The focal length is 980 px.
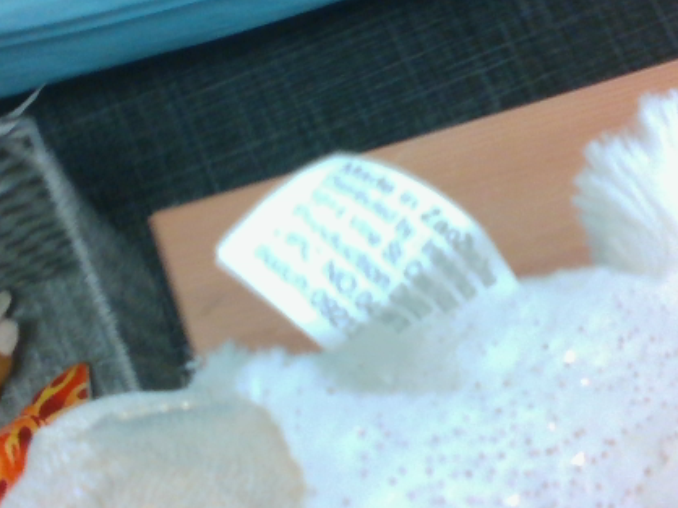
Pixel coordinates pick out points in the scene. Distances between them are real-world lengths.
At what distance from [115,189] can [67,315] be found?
12.9cm

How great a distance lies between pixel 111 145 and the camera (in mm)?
940

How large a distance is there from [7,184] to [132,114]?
0.300 m

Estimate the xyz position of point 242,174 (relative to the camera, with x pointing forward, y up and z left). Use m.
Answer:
(0.938, 0.076, 0.093)

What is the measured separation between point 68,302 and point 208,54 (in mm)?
276

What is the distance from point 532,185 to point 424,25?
0.539 metres

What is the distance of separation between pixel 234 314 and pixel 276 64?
53.9cm

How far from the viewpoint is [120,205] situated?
93.2 cm

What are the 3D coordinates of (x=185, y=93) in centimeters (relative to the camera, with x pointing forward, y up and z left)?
(94.9, 15.7, 15.0)

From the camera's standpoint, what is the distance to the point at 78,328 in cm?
89.8

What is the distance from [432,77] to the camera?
37.57 inches

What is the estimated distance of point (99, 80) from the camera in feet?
3.119

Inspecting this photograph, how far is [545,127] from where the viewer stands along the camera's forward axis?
1.520 ft

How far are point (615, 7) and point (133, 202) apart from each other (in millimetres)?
502

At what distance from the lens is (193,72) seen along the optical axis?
952mm

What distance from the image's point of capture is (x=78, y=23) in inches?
25.92

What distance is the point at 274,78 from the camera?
3.125 ft

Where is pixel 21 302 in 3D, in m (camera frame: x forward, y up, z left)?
(0.901, -0.045, 0.294)
